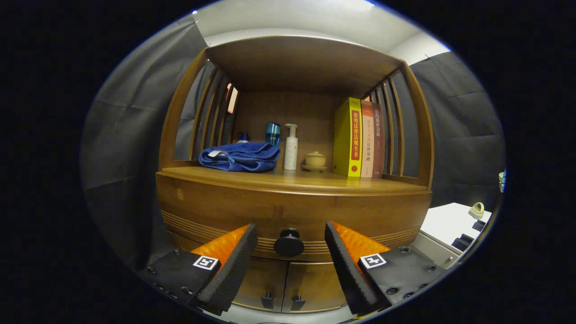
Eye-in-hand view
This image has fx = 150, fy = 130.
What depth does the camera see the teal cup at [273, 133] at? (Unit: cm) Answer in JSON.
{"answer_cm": 50.8}
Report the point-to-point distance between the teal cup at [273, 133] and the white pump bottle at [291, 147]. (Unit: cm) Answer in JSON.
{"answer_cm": 8.7}
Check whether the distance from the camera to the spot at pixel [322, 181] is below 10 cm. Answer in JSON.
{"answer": false}
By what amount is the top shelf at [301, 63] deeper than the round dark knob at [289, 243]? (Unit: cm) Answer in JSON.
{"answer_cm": 19.3}
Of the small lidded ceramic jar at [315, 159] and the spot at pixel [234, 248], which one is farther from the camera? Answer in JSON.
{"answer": "small lidded ceramic jar at [315, 159]"}
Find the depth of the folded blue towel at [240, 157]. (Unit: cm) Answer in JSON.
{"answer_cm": 30.3}
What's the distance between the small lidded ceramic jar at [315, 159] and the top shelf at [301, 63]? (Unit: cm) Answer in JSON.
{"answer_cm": 37.8}
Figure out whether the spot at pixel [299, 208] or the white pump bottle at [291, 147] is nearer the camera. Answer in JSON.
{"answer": "spot at pixel [299, 208]"}
